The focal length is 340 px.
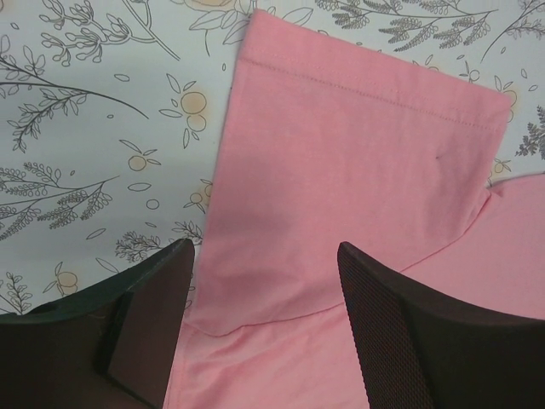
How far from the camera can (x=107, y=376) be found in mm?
73

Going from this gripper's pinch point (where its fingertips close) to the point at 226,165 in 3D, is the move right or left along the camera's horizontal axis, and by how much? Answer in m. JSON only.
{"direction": "left", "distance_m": 0.020}

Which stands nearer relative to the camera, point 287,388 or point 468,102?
point 468,102

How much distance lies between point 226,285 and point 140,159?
85 mm

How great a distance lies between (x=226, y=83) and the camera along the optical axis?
0.563ft

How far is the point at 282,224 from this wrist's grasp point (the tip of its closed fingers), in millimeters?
48

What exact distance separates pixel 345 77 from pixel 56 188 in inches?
6.38

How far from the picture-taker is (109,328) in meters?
0.074

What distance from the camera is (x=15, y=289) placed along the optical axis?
172 mm

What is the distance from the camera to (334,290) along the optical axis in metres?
0.212

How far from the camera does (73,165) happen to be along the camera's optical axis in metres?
0.165

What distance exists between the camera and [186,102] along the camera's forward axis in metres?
0.170

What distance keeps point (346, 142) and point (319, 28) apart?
62mm

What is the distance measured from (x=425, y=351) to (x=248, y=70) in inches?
5.95

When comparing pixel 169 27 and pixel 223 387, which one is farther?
pixel 223 387

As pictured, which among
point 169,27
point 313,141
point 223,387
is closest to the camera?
point 169,27

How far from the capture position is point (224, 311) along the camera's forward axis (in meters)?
0.200

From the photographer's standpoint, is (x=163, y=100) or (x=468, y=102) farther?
(x=468, y=102)

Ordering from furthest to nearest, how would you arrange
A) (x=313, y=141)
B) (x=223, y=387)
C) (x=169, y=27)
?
(x=223, y=387)
(x=313, y=141)
(x=169, y=27)

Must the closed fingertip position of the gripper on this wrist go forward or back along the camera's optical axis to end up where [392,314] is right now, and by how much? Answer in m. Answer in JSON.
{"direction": "back", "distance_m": 0.067}

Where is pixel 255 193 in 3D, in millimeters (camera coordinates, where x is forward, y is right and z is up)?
(188, -6, 8)

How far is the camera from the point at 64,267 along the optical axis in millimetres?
175

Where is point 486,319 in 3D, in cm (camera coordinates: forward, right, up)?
(6.3, 4.2, -2.2)

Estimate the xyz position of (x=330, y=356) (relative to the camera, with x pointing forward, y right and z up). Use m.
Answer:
(0.224, 0.044, -0.100)

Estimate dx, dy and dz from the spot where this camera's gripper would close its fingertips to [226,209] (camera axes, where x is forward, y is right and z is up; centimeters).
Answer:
(3.7, -2.1, 1.7)

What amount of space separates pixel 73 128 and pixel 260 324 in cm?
15.0

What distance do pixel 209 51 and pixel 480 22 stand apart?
0.522 ft
